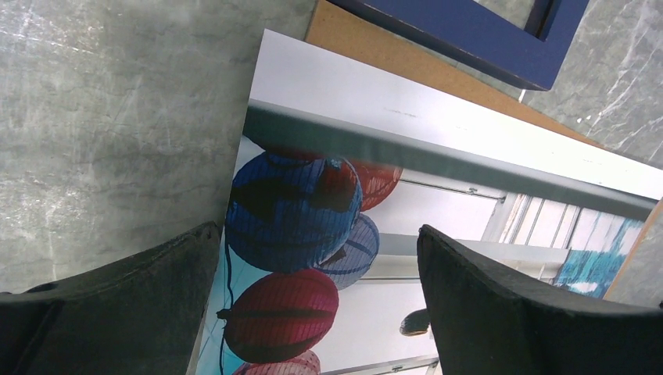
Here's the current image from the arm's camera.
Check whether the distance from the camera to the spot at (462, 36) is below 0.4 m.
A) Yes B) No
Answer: A
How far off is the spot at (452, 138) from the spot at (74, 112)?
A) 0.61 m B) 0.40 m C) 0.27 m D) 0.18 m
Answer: D
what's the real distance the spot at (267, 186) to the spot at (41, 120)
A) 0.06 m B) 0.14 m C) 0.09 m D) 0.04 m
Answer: C
